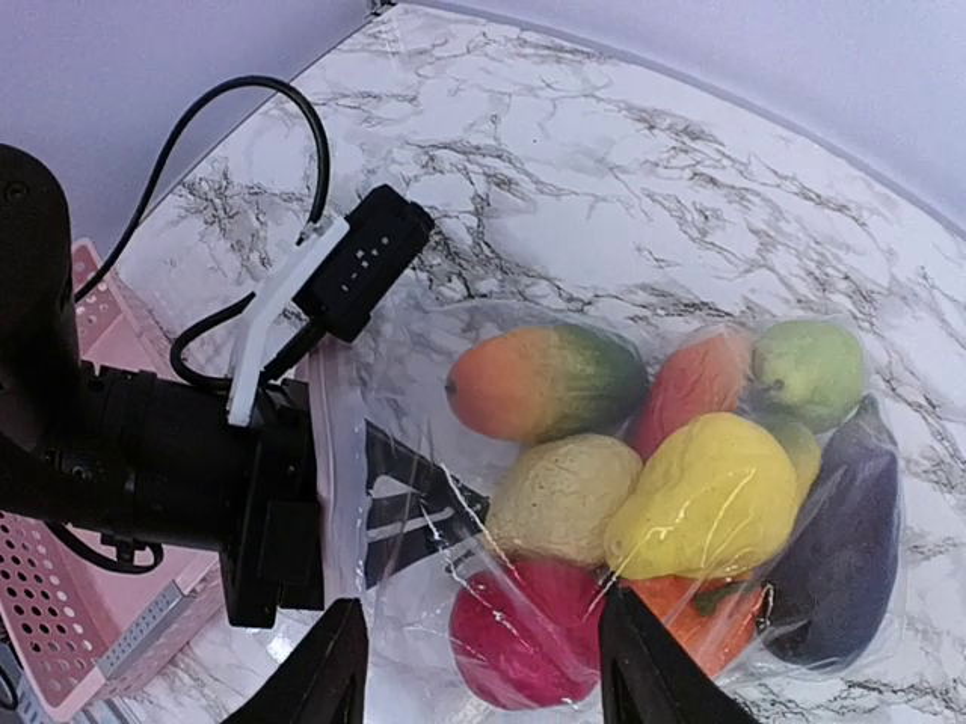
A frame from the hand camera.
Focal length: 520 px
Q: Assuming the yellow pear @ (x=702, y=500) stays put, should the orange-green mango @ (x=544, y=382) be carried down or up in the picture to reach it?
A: down
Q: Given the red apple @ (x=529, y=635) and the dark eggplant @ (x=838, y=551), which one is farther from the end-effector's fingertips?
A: the dark eggplant
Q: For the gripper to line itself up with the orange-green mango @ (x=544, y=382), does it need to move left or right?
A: right
